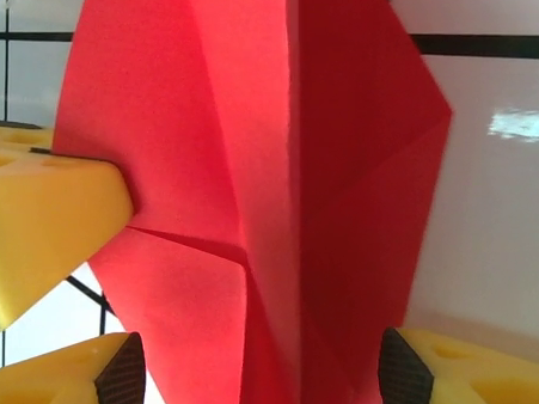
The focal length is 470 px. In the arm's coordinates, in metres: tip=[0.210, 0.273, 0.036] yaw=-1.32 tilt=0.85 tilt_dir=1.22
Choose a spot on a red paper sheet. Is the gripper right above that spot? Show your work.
Red paper sheet: at (264, 103)
Spot straight below the gripper: (317, 330)
Error right in the image ~ 0.002 m
Error up in the image ~ 0.049 m
Image right, in the arm's axes = (cos(yaw), sin(yaw)) = (cos(-1.32), sin(-1.32)) = (0.248, -0.969)
Image up, in the arm's axes = (-sin(yaw), cos(yaw)) = (0.969, 0.248)
Move = error right * image right + error up * image up = 0.002 * (0.248, -0.969) + 0.049 * (0.969, 0.248) = (0.048, 0.010) m
New position = tip + move = (0.210, 0.273) + (0.048, 0.010) = (0.258, 0.283) m
Distance to move = sqrt(0.048**2 + 0.010**2) = 0.049 m
Lined up (within 0.02 m)? 0.049 >= 0.02, so no
